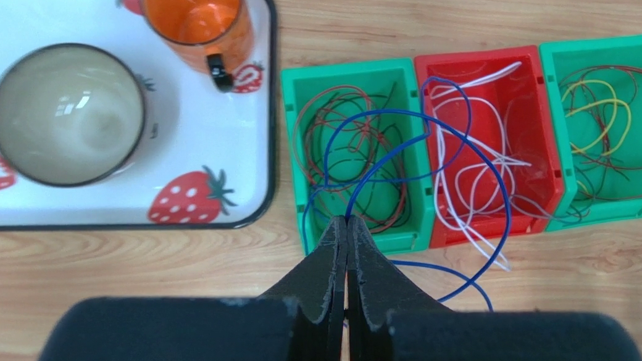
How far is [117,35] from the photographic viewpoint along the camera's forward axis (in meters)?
0.437

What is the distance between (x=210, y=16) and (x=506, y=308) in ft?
1.451

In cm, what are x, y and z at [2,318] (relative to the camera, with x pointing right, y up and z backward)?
(-31.1, -13.5, -41.2)

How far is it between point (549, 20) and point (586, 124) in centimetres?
12.9

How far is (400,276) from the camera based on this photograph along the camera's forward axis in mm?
89

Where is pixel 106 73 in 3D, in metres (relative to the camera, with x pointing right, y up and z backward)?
(-0.199, 0.100, -0.385)

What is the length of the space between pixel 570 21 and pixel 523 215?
0.247 metres

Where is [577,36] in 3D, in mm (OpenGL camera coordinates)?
(300, 168, -442)

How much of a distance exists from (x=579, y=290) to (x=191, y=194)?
1.401 ft

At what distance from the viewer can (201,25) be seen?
43.0 centimetres

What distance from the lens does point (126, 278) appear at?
41.6cm

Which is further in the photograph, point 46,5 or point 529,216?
point 46,5

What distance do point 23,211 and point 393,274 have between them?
1.475 ft

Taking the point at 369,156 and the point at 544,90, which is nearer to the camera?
the point at 544,90

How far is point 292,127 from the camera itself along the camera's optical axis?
13.80 inches

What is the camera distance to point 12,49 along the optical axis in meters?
0.436

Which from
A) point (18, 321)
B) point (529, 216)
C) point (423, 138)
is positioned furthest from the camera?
point (18, 321)

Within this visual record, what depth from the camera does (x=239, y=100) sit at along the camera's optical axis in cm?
43.2

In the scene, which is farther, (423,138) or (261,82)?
(261,82)

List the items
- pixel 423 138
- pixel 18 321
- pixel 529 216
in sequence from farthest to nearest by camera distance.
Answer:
1. pixel 18 321
2. pixel 529 216
3. pixel 423 138

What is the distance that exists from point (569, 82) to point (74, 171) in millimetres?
500

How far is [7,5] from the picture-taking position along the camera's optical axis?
43.6 cm

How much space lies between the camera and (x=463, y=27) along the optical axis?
17.45 inches
